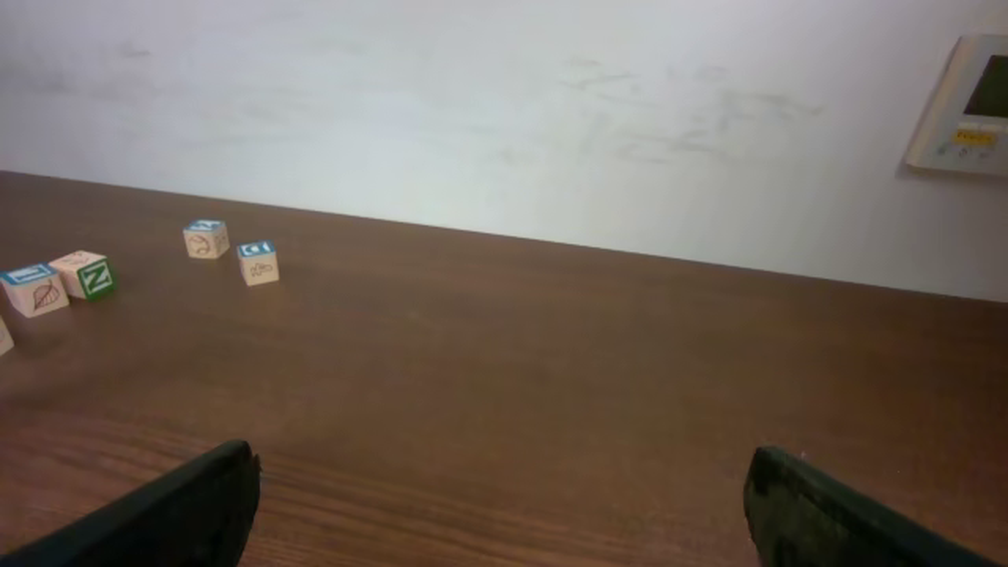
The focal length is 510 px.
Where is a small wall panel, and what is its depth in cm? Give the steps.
Location: (963, 107)
Edge pixels: (955, 44), (955, 172)
Size in pixels = 172 − 44 = 128 px
True size ≈ 12.4 cm
Depth = focal length × true size / size in pixels = 510 × 12.4 / 128 = 49.4 cm
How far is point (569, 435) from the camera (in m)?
0.342
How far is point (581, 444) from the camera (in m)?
0.336
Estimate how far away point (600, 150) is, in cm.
57.5
